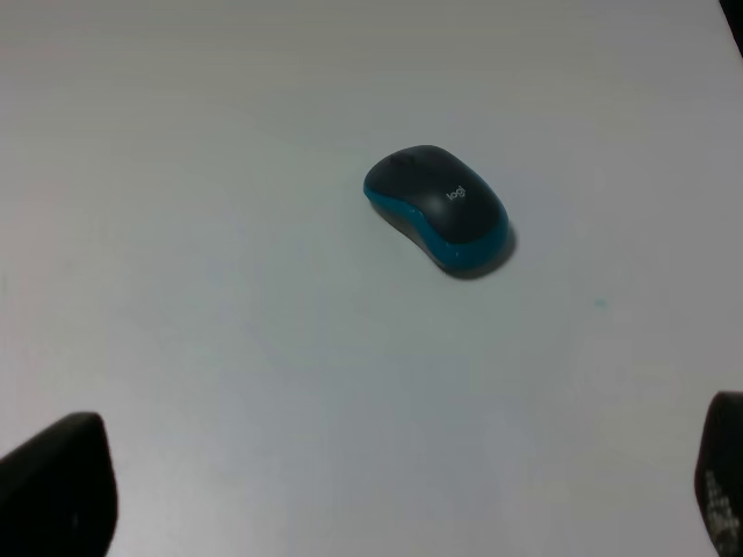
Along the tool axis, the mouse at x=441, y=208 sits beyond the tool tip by 0.273 m.
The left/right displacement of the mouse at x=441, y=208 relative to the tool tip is 0.033 m right.
